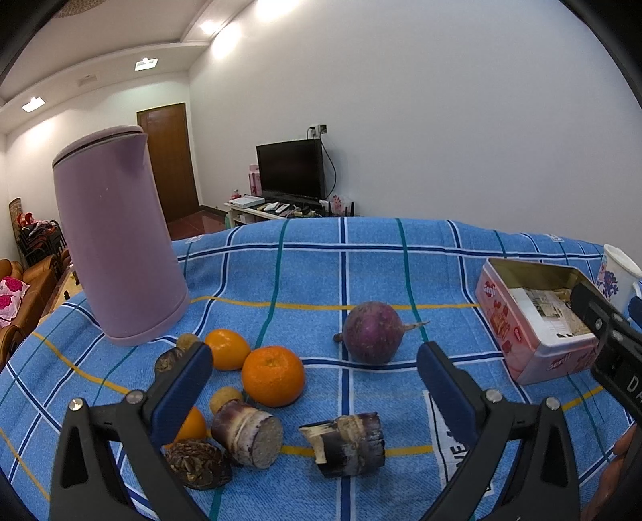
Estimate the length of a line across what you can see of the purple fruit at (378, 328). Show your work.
True size ≈ 4.9 cm
Edges: (354, 357), (394, 310)
Size in the image = sqrt((394 - 354)^2 + (357 - 310)^2) = 62 px
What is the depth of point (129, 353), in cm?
20.6
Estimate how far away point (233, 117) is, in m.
2.319
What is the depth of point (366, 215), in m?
1.616
